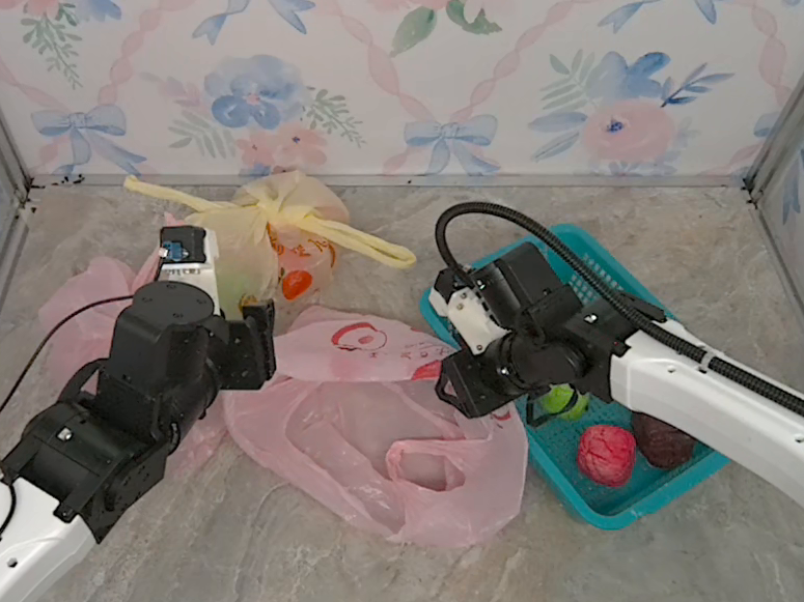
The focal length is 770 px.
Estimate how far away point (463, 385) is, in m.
0.755
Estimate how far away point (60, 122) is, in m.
1.183
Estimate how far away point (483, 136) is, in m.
1.214
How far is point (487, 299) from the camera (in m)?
0.704
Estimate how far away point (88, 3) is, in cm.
103.3
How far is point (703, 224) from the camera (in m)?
1.189
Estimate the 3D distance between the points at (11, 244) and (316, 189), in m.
0.496
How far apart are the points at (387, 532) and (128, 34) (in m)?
0.738
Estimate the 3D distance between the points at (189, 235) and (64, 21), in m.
0.586
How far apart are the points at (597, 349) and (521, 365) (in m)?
0.122
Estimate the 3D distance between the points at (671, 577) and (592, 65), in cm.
68.6
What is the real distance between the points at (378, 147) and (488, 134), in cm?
17.3
